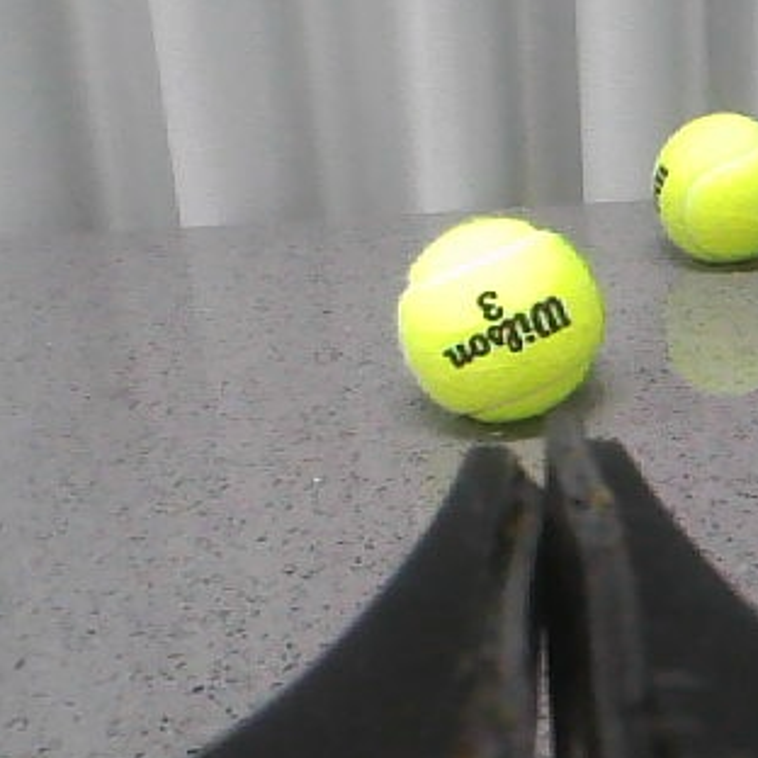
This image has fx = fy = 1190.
the yellow ball at <501, 317> width (real) (inches): 2.6
the yellow ball at <501, 317> distance from lens (inches): 14.6
